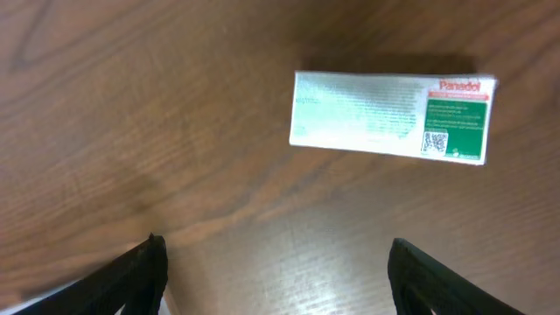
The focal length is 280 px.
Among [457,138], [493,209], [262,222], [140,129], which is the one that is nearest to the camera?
[457,138]

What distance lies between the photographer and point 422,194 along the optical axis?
201 millimetres

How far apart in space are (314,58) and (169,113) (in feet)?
0.44

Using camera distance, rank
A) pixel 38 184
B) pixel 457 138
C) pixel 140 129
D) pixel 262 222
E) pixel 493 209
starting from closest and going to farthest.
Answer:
pixel 457 138 < pixel 493 209 < pixel 262 222 < pixel 140 129 < pixel 38 184

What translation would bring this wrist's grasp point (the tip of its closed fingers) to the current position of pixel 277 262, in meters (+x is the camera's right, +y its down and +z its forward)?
(0.000, 0.053, 0.139)

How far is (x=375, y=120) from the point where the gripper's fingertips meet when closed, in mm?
120

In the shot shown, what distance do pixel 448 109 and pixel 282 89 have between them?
0.378 feet

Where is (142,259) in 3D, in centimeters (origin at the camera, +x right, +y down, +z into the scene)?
(-3.9, 2.9, 8.0)

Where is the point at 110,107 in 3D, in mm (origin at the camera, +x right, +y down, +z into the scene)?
(-160, -47, 270)

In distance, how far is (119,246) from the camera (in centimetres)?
27.9

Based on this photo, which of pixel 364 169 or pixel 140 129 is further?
pixel 140 129

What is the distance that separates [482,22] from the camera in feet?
0.60

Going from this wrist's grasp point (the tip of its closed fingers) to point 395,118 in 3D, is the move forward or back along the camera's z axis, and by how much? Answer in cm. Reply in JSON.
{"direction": "forward", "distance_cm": 8.2}

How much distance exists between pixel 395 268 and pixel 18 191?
39.3 cm

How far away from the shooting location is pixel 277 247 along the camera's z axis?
233mm

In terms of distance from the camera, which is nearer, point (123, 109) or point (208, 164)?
point (208, 164)

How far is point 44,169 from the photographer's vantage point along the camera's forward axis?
0.30 meters

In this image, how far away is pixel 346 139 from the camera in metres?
0.19

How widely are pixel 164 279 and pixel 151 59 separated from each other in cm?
21.7

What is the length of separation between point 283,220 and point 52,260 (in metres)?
0.27

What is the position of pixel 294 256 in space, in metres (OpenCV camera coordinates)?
(0.014, 0.082, 0.230)

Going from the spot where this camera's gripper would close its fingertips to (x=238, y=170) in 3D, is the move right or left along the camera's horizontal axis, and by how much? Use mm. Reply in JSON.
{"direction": "left", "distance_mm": 32}

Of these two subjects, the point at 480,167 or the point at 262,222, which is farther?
the point at 262,222

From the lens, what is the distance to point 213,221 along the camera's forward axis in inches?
9.77

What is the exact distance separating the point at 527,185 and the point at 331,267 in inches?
5.66

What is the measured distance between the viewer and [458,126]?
168mm

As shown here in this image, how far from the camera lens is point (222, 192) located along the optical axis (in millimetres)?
244
